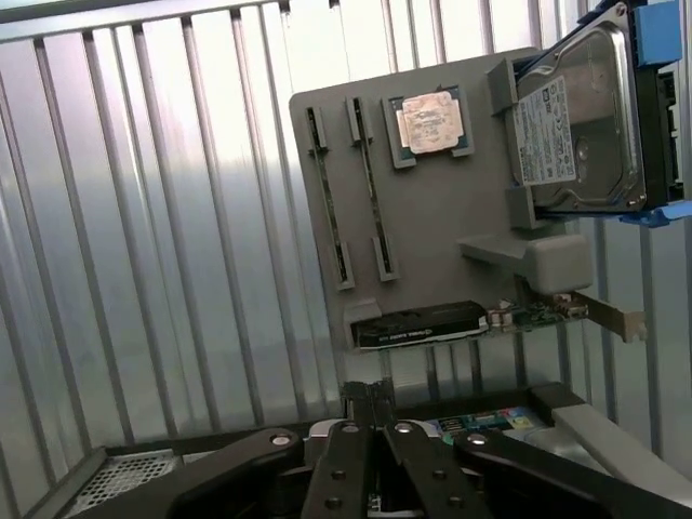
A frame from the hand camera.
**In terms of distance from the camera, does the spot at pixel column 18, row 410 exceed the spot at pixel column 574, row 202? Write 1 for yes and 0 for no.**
1

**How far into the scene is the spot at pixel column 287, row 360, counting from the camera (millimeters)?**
373

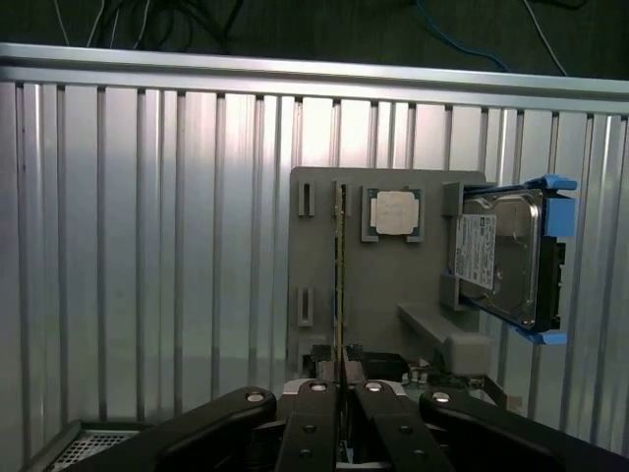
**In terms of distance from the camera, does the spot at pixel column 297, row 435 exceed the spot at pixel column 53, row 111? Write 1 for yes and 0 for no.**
0

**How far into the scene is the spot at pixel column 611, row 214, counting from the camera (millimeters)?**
433

